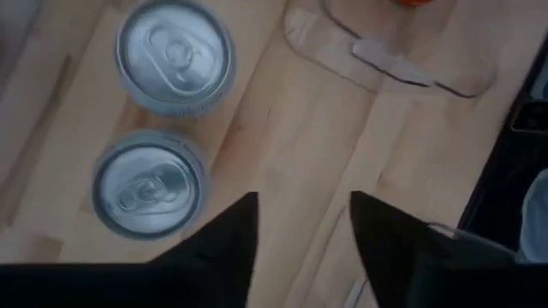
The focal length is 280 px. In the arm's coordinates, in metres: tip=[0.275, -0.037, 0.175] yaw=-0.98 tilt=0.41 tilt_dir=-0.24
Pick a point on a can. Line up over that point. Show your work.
Can: pixel (175, 60)
Spot straight below the gripper: (232, 163)
Error right in the picture ≈ -0.047 m
Error up in the picture ≈ 0.066 m
Picture right, in the arm's axes = (cos(yaw), sin(yaw)) = (cos(-0.98), sin(-0.98)) = (0.557, -0.830)
Picture up, in the arm's axes = (-sin(yaw), cos(yaw)) = (0.830, 0.557)
Move = error right × picture right + error up × picture up = -0.047 × (0.557, -0.830) + 0.066 × (0.830, 0.557) = (0.029, 0.076) m
Goal = tip + move = (0.275, -0.037) + (0.029, 0.076) = (0.304, 0.039) m
Distance to move = √(0.029² + 0.076²) = 0.081 m
Lined up to begin with (within 0.02 m)? 0.081 ≥ 0.02, so no
